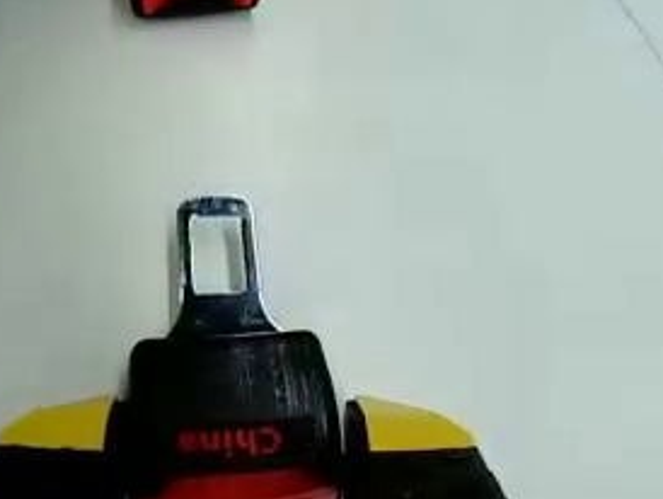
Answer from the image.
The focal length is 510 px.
I need to know which is nearer the camera, the spot at <615, 47> or the spot at <557, 480>. Tell me briefly. I'd say the spot at <557, 480>.
I need to know which is nearer the camera, the spot at <497, 289> or the spot at <107, 178>. Tell me briefly. I'd say the spot at <107, 178>.
I need to know which is nearer the camera, the spot at <356, 364> or the spot at <393, 37>. Tell me briefly. I'd say the spot at <356, 364>.
How far does the camera sit from the spot at <6, 323>, in millimeters? Tell me briefly. 124 mm.
So how far is the spot at <356, 364> from the spot at <393, 37>, in millimeters? Tell me briefly. Close to 138 mm.
